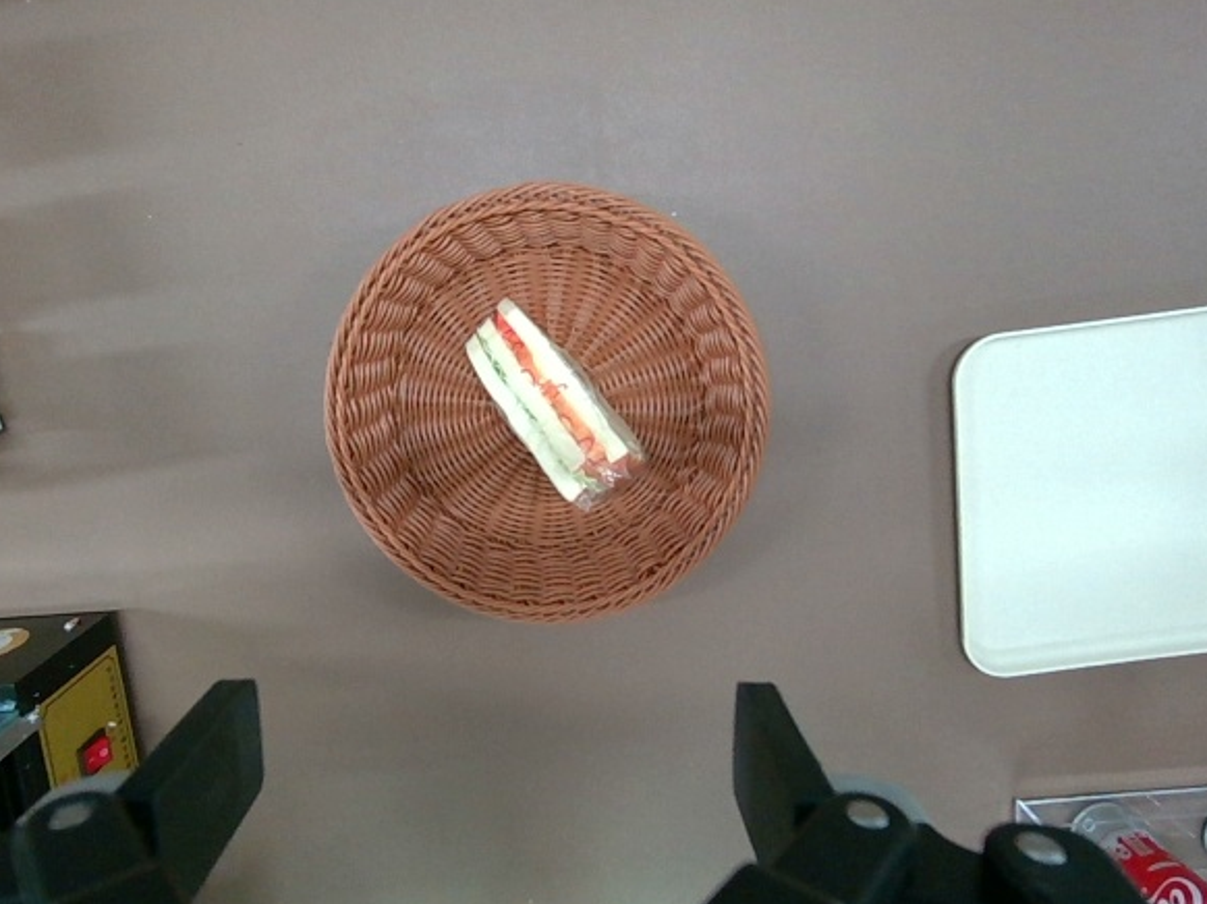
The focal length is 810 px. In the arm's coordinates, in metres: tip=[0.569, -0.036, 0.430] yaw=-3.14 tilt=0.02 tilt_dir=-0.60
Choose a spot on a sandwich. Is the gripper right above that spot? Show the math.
Sandwich: at (552, 405)
Going straight down, the gripper lands at: (546, 441)
Gap right in the image ≈ 0.003 m
Gap up in the image ≈ 0.021 m
Image right, in the arm's axes = (cos(yaw), sin(yaw)) = (cos(-3.14), sin(-3.14)) = (-1.000, -0.002)
Image up, in the arm's axes = (-sin(yaw), cos(yaw)) = (0.002, -1.000)
Move = gap right × image right + gap up × image up = 0.003 × (-1.000, -0.002) + 0.021 × (0.002, -1.000) = (-0.003, -0.021) m
Target = tip + move = (0.569, -0.036) + (-0.003, -0.021) = (0.566, -0.057) m
Length of the move = √((-0.003)² + (-0.021)²) = 0.021 m
Lined up (within 0.02 m)? 0.021 ≥ 0.02, so no
